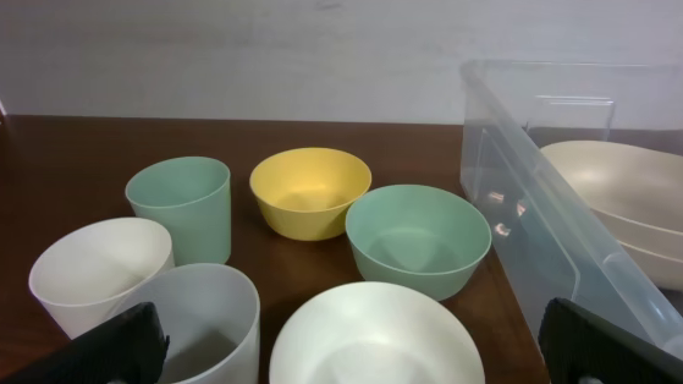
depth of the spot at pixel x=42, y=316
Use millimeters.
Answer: The camera is 314 mm from the spot at pixel x=42, y=316.
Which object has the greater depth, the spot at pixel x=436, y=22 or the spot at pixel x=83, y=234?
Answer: The spot at pixel x=436, y=22 is the more distant one.
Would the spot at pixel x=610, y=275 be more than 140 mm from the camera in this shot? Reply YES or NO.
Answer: YES
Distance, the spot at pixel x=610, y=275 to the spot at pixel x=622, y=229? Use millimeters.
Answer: Somewhere around 129 mm.
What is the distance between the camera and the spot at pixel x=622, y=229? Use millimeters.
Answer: It's 283 mm away.
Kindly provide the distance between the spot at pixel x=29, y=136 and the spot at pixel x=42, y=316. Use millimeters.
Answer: My estimate is 392 mm.
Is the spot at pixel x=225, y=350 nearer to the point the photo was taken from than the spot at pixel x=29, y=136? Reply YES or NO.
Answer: YES
